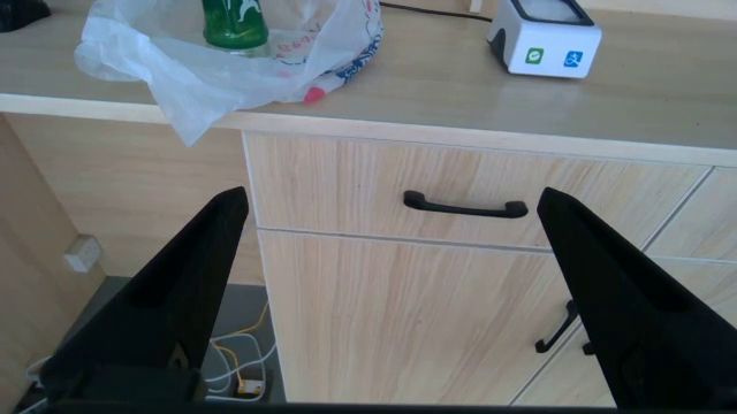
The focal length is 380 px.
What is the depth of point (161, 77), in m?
0.27
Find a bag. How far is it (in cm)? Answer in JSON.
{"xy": [144, 45], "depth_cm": 26.3}
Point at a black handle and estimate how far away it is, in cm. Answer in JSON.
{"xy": [515, 208], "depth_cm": 38.7}
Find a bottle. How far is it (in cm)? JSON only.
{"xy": [236, 30], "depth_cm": 38.0}
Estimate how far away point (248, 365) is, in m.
1.08
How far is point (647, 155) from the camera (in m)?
0.35
